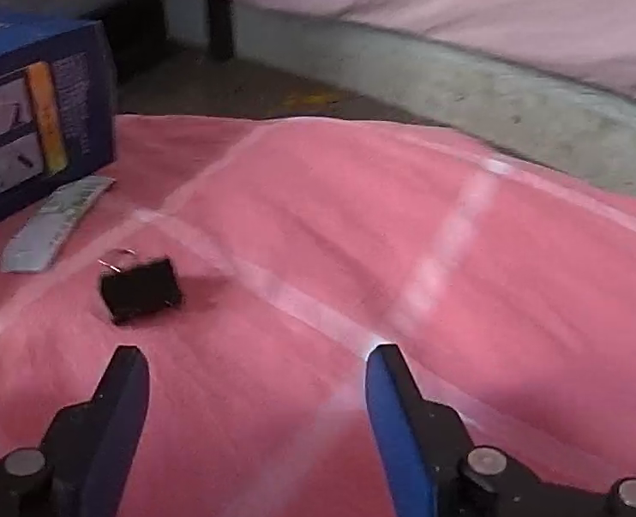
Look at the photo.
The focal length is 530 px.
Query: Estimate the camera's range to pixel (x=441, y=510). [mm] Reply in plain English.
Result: 74 mm.
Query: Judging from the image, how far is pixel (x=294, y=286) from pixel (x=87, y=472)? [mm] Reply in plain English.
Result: Looks like 103 mm.
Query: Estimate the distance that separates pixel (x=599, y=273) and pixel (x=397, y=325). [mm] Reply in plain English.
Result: 76 mm
